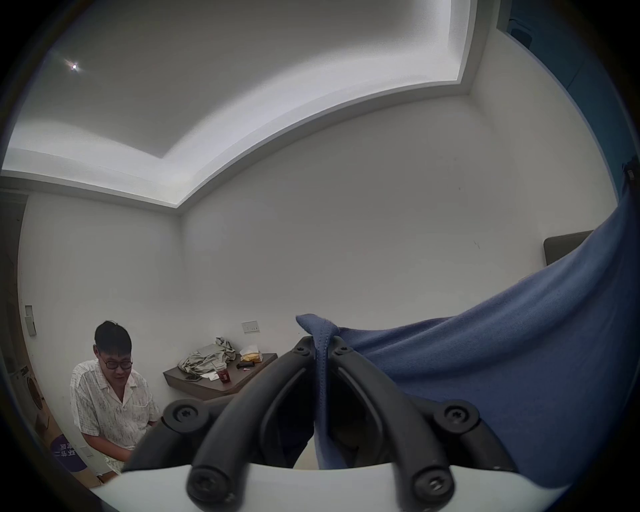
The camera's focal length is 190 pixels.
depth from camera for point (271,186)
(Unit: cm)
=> Around 143cm.
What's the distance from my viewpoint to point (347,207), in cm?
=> That's 124cm.
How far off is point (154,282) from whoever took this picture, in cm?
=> 137cm, roughly.
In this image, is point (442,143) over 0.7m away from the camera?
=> yep
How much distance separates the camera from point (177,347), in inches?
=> The depth is 53in.
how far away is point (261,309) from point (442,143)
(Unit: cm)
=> Around 188cm.
